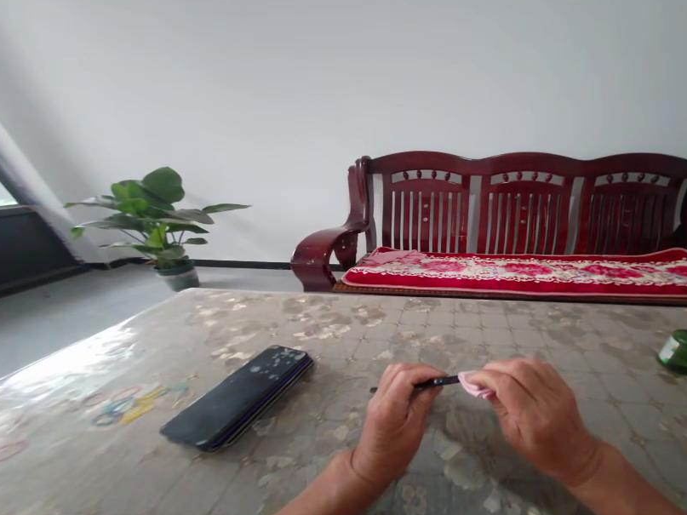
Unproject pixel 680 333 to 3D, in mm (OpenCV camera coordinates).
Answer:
(511, 164, 276)

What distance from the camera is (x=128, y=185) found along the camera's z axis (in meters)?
1.804

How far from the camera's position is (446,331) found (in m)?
0.501

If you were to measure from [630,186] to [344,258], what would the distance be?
4.738ft

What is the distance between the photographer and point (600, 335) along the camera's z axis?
39.4 centimetres

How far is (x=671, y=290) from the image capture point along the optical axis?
62.3cm

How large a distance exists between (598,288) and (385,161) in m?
1.207

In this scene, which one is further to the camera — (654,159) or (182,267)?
(182,267)

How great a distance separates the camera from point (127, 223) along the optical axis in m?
1.833

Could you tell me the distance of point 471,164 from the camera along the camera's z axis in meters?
1.171

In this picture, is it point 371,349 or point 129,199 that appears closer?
point 371,349

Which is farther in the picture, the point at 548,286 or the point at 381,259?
the point at 381,259

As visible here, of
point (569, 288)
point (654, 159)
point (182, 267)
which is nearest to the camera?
point (569, 288)

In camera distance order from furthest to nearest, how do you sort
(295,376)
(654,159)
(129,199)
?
(129,199) > (654,159) > (295,376)

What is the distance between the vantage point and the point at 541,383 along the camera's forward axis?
7.90 inches

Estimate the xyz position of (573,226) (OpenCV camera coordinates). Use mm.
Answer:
(1117, -211, 1059)

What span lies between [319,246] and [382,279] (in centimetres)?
26.9

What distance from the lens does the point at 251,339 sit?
0.605m

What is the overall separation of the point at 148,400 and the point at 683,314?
1.006 metres

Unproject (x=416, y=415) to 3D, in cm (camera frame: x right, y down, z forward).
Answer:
(7.0, 20.9, 26.1)

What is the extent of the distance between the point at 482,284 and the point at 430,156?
2.913 feet

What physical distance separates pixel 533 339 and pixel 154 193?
6.418 ft

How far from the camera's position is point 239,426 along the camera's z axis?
1.292ft
